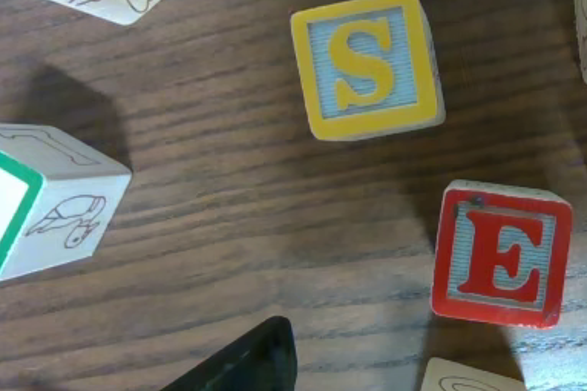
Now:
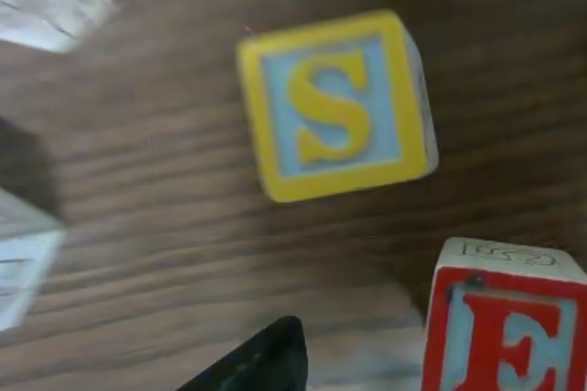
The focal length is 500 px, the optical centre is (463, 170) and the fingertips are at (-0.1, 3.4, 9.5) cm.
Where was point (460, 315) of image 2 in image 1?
[464, 228]
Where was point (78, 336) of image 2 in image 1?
[143, 265]
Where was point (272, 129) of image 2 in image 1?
[315, 80]
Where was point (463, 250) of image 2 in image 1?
[466, 184]
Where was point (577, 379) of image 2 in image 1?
[556, 277]
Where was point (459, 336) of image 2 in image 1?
[462, 245]
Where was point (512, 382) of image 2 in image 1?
[505, 281]
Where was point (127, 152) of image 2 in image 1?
[187, 109]
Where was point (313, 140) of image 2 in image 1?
[348, 89]
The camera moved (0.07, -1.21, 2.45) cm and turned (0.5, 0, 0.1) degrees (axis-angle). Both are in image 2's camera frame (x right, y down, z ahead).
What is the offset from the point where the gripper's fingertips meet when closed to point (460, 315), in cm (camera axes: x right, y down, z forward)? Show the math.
Match in image 1: (464, 228)
Lens distortion: small
Without the rotation = (464, 228) rotated by (-0.5, 0, -0.1) degrees = (464, 232)
Disparity in y = 232 - 315 = -83 px
Pixels from centre = 232 - 170 = 62 px
Depth = (focal length * move down - pixels from centre * move ahead) / disparity = (500 * (-1.21) - 62 * 2.45) / (-83) = (-605 - 151.9) / (-83) = -756.9 / (-83) = 9.1 cm
Right of the camera = (x - centre x) * depth / focal length = (460 - 463) * 9.1 / 500 = -0.1 cm
Down from the camera = (y - centre y) * depth / focal length = (315 - 170) * 9.1 / 500 = 2.6 cm
Offset = (right, down, depth) - fingertips = (-0.1, 2.6, 9.1) - (-0.1, 3.4, 9.5) = (0.0, -0.8, -0.4) cm
Between the fingers? yes
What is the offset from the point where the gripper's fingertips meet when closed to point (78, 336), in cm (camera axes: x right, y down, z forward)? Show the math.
Match in image 1: (143, 265)
Lens distortion: small
Without the rotation = (143, 265) rotated by (-0.5, 0, -0.1) degrees = (143, 270)
Disparity in y = 270 - 336 = -66 px
Pixels from centre = 270 - 170 = 100 px
Depth = (focal length * move down - pixels from centre * move ahead) / disparity = (500 * (-1.21) - 100 * 2.45) / (-66) = (-605 - 245) / (-66) = -850 / (-66) = 12.9 cm
Right of the camera ~ -10.1 cm
Down from the camera ~ 4.3 cm
Offset = (right, down, depth) - fingertips = (-10.1, 4.3, 12.9) - (-0.1, 3.4, 9.5) = (-10.0, 0.9, 3.4) cm
Between the fingers? no
